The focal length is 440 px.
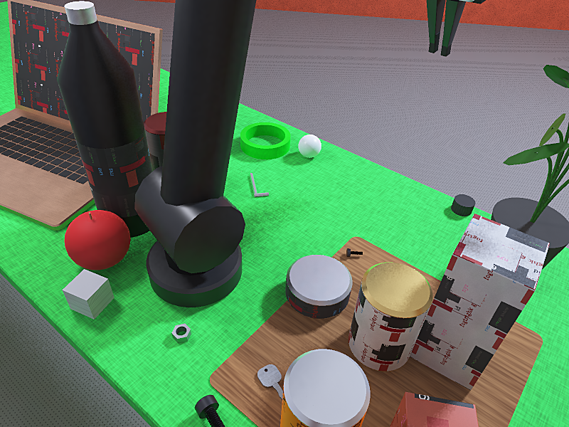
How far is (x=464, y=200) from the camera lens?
28.50 inches

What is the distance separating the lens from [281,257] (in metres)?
0.638

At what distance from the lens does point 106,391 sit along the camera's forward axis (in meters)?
1.100

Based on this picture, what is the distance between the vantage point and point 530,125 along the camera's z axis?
222.1 centimetres

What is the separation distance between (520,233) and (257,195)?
0.413 meters

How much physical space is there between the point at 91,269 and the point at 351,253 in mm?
355

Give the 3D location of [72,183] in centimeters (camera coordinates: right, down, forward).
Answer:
(-34.8, -4.8, 72.6)

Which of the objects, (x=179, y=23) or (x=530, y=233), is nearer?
(x=179, y=23)

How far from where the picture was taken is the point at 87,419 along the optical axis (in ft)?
3.431

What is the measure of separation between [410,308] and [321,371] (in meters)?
0.116

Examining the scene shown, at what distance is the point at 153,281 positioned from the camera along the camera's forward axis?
55.6 centimetres

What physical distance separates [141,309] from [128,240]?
9.7 cm

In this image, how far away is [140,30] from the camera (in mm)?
736

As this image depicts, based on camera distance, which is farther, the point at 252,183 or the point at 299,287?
the point at 252,183

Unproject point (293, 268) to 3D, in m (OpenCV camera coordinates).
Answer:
(0.012, 0.071, 0.574)

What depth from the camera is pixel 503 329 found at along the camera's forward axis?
1.386ft

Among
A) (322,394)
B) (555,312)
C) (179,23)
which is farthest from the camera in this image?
(555,312)

